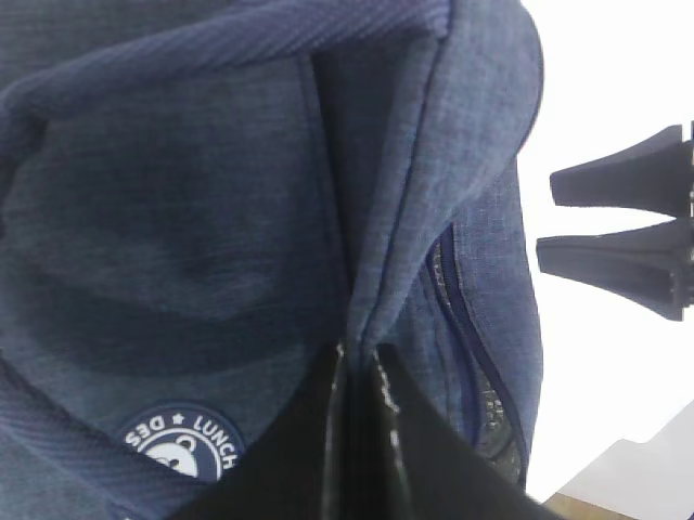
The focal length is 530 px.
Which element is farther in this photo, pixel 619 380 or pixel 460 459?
pixel 619 380

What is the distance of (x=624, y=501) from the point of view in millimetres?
1339

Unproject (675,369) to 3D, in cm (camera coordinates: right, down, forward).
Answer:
(35.1, 13.7, 57.7)

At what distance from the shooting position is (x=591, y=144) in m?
0.506

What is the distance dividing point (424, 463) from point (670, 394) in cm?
61.6

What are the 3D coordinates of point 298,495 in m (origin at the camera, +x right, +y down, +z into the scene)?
(-0.006, 0.030, 0.064)

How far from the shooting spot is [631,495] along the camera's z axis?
1.313 m

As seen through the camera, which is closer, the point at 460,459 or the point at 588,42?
the point at 460,459

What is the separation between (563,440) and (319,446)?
471 millimetres

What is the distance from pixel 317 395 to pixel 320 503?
28 mm

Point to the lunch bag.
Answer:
(196, 217)

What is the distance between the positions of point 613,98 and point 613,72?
0.026 m

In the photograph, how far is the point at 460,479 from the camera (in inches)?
2.71

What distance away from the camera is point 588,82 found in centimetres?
50.8

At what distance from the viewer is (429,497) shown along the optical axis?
6.4cm

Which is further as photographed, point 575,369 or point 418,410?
point 575,369

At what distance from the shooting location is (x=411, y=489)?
0.066 metres

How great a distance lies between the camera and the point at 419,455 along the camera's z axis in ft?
0.245
